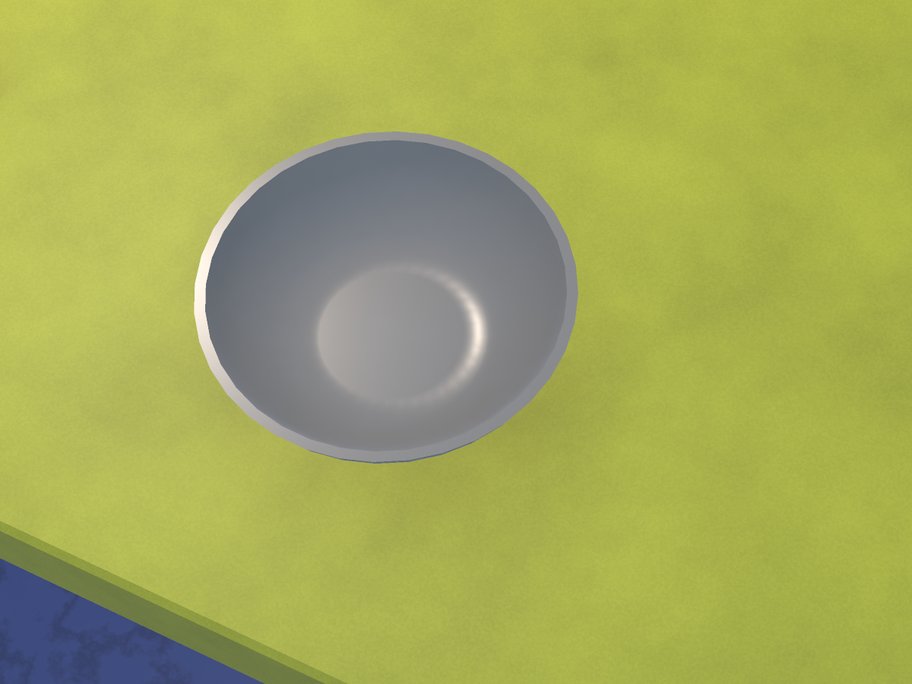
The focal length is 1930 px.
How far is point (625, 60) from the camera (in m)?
0.592
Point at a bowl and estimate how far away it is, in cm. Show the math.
Location: (385, 296)
Edge pixels: (194, 307), (577, 287)
Size in pixels = sqrt((577 - 194)**2 + (307 - 287)**2) = 384 px
True size ~ 10.3 cm
Depth = focal length * true size / size in pixels = 1930 * 10.3 / 384 = 51.8 cm
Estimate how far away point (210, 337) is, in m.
0.515
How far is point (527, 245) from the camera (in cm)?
53.9
